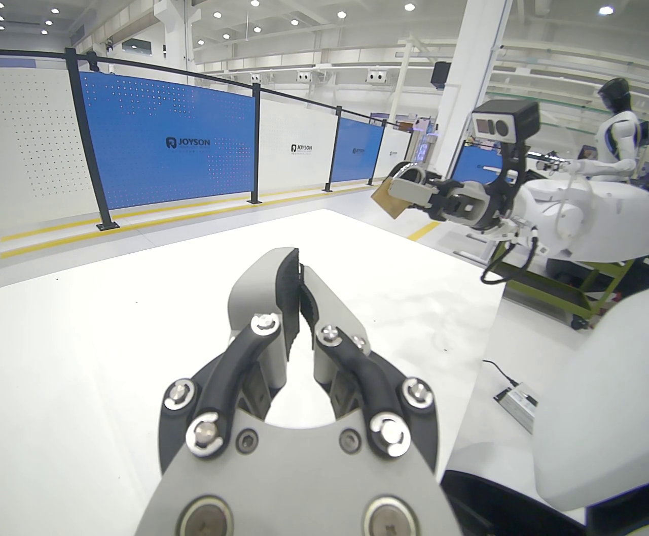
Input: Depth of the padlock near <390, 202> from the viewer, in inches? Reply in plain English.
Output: From the lens, the padlock near <390, 202> is about 12 inches away.
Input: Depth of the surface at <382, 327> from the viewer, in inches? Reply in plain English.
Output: From the lens, the surface at <382, 327> is about 15 inches away.
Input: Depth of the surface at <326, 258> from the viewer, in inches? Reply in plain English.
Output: From the lens, the surface at <326, 258> is about 22 inches away.
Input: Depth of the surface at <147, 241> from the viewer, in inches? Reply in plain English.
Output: From the lens, the surface at <147, 241> is about 67 inches away.
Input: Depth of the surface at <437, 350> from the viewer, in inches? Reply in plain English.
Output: From the lens, the surface at <437, 350> is about 14 inches away.
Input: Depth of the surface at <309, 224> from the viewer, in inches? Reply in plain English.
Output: From the lens, the surface at <309, 224> is about 29 inches away.
